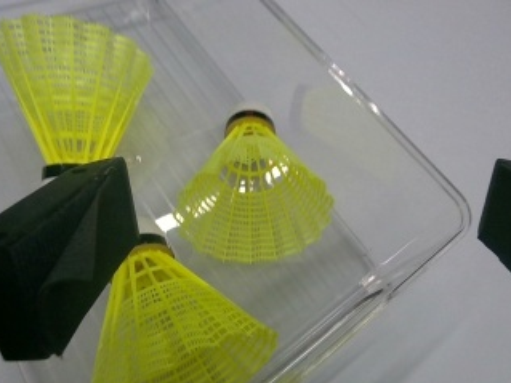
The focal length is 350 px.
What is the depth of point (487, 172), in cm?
23.1
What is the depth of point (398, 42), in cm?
27.6
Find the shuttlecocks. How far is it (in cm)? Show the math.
Location: (72, 79)
Opposite edges: (20, 105), (139, 49)
Apparent span = √((139 - 20)² + (105 - 49)²) = 132 px
Real span ≈ 5.5 cm
Distance from the camera = focal length × real span / apparent span = 350 × 5.5 / 132 = 14.6 cm
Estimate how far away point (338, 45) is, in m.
0.261
